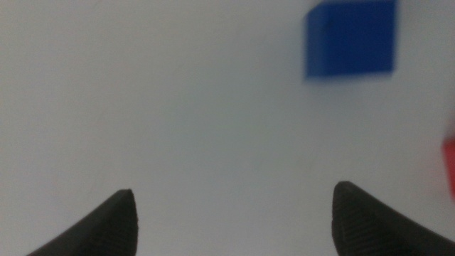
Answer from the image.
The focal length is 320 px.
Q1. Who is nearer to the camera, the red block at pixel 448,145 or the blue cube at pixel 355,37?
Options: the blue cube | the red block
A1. the blue cube

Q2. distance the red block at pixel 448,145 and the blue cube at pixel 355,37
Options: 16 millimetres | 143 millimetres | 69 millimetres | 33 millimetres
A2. 143 millimetres

